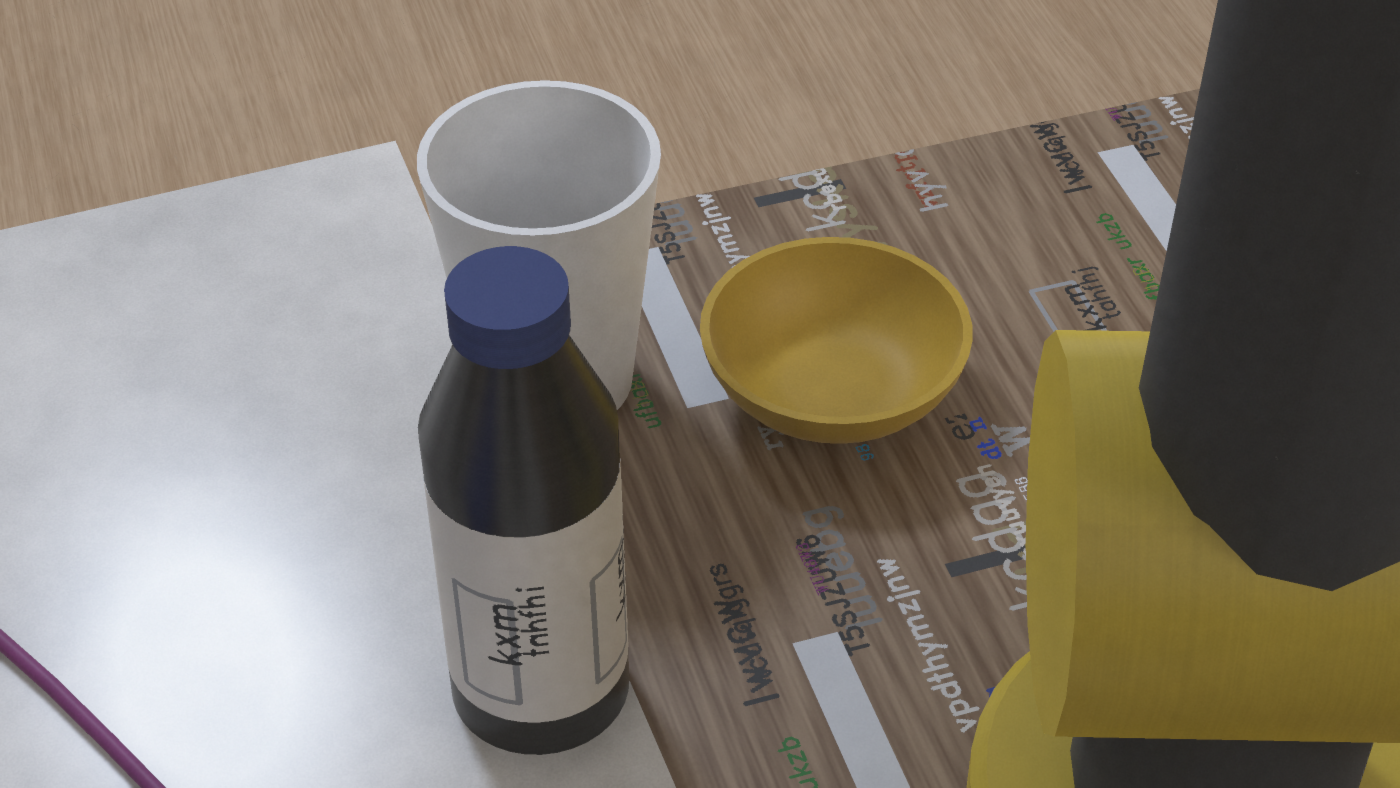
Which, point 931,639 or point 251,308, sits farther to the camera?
point 251,308

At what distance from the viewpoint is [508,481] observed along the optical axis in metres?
0.576

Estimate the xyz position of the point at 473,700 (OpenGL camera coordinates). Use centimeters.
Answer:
(-6.3, -8.5, -64.6)

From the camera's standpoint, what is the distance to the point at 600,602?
2.036ft

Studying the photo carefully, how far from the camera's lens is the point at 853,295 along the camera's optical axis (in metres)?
0.773

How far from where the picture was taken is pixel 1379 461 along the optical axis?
1.517 feet

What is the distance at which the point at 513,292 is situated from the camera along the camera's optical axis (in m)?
0.561

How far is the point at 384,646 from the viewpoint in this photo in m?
0.681

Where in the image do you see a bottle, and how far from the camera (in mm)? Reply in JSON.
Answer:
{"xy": [525, 511], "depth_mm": 582}

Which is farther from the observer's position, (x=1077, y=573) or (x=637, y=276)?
(x=637, y=276)

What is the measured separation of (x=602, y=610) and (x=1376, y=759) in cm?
20.7

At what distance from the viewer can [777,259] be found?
2.512 feet

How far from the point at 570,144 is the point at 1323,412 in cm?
32.9

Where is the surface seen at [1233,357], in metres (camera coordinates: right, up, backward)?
(0.104, 0.007, -0.457)

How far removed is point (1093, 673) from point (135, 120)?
4.989ft

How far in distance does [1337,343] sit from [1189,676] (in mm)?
97

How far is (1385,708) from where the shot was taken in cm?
50.9

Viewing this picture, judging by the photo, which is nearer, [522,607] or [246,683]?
[522,607]
